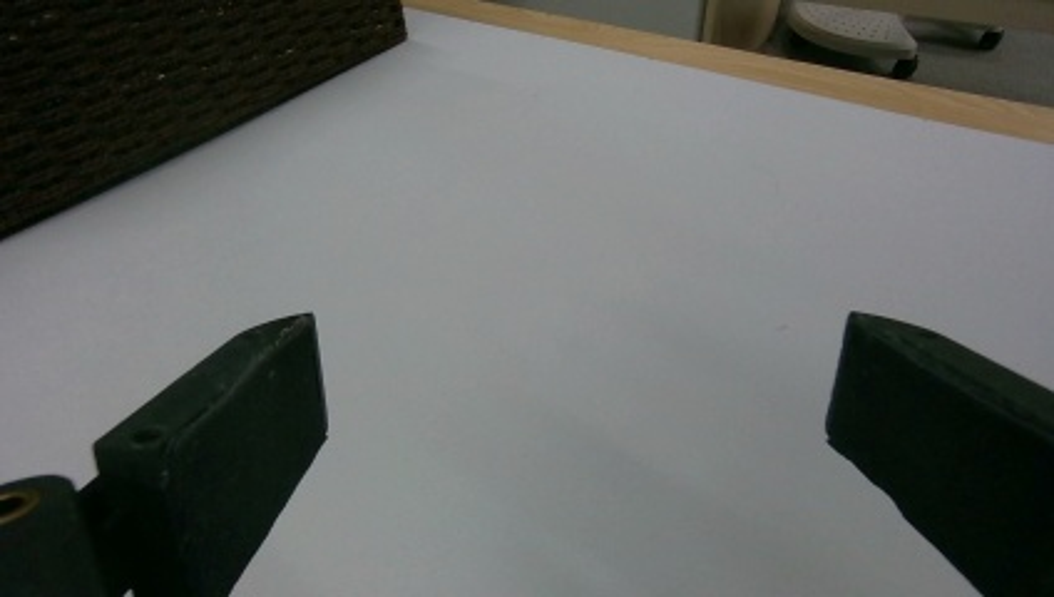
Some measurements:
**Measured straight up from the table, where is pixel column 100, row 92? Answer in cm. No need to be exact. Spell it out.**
six centimetres

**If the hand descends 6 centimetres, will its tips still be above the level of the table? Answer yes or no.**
yes

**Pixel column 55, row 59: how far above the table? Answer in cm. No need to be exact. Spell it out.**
eight centimetres

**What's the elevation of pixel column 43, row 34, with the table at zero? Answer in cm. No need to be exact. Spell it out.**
ten centimetres

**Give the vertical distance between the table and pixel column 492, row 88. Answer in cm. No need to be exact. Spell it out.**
zero centimetres

